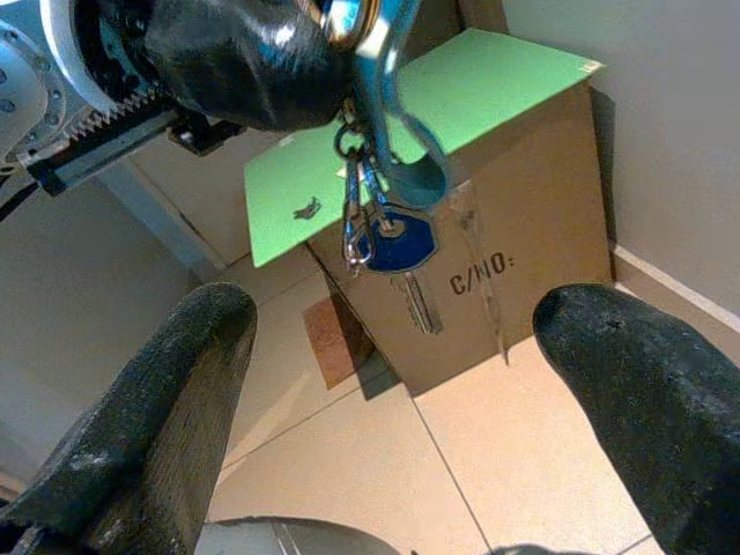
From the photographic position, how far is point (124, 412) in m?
0.062

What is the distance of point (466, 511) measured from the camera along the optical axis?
2.839 feet

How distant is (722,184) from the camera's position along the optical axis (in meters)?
0.619

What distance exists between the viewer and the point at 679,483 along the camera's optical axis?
0.066 m

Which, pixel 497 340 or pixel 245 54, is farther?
pixel 497 340

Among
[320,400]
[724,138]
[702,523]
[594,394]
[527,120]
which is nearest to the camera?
[702,523]

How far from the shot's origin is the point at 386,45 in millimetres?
78

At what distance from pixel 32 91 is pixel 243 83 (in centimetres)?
14.8

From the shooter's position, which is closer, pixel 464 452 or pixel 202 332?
pixel 202 332

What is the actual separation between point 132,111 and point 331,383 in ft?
3.679

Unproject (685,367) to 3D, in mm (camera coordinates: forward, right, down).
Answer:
(66, 46, 14)

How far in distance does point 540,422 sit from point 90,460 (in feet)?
3.048

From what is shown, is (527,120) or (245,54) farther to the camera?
(527,120)

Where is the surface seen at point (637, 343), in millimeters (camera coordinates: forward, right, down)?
(74, 43, 11)

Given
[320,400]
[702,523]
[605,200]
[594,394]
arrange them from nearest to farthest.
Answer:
[702,523] < [594,394] < [605,200] < [320,400]

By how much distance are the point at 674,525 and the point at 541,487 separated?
0.854 metres

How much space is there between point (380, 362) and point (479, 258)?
1.510 ft

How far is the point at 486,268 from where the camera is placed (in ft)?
2.826

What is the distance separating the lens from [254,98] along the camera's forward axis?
0.316 feet

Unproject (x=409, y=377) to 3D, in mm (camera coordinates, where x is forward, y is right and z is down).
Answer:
(1010, 92, 227)

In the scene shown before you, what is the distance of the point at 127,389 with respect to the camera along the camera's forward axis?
0.066 metres

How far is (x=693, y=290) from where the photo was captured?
0.799 metres

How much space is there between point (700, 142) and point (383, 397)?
2.616ft
